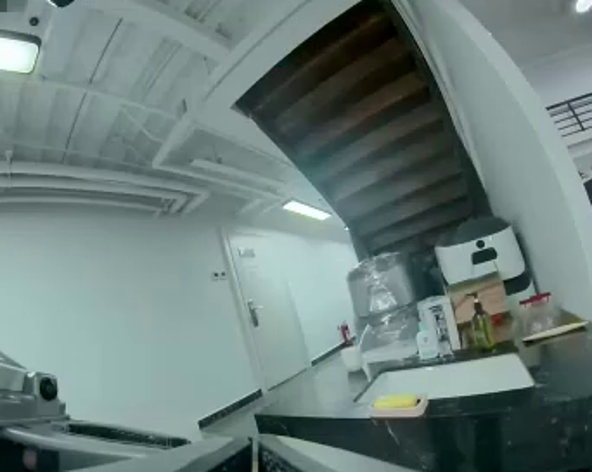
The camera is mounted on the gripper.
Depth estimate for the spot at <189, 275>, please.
2.57 meters
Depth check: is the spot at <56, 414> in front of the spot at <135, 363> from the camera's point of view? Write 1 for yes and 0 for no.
1
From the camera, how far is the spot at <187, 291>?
2.46 meters
